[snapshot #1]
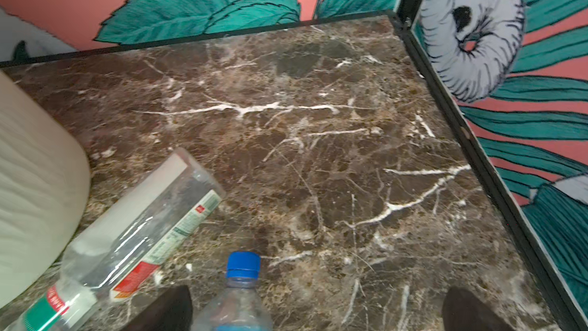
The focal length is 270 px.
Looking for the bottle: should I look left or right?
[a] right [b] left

[b]

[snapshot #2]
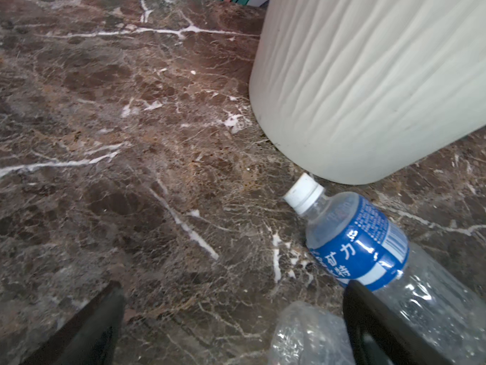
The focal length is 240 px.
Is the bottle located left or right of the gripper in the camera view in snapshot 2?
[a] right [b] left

[a]

